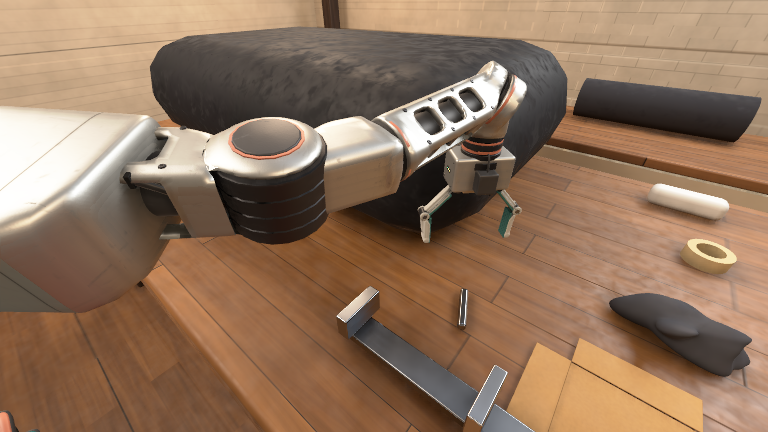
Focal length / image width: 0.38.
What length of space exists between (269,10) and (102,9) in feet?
4.879

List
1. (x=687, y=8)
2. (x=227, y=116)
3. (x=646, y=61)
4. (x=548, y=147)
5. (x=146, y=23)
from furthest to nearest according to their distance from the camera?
(x=146, y=23), (x=646, y=61), (x=687, y=8), (x=548, y=147), (x=227, y=116)

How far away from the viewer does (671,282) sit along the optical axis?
2.334 ft

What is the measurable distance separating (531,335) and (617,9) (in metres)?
2.592

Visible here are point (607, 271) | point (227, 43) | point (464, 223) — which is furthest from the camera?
point (227, 43)

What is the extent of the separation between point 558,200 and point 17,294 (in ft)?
3.737

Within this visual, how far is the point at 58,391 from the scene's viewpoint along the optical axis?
136.3cm

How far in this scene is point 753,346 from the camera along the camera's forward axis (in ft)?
1.905

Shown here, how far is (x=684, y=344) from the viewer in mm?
546

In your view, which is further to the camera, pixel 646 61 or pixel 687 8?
pixel 646 61

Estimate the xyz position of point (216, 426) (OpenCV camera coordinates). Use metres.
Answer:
(-0.675, 0.848, 1.244)

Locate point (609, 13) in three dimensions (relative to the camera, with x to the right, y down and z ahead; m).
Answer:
(1.569, -1.409, 2.149)

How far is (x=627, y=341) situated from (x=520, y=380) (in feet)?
0.808

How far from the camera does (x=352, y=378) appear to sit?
540 millimetres

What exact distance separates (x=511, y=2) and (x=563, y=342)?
9.189ft

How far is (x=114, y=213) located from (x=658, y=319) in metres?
0.809

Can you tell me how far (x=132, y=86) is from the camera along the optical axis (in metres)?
2.700

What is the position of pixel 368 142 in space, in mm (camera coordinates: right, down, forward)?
(-14, -68, 287)

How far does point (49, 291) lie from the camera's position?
0.207 metres

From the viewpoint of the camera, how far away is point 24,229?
0.586ft

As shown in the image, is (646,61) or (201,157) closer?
(201,157)

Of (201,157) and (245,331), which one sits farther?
(245,331)

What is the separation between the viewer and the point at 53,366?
1457mm
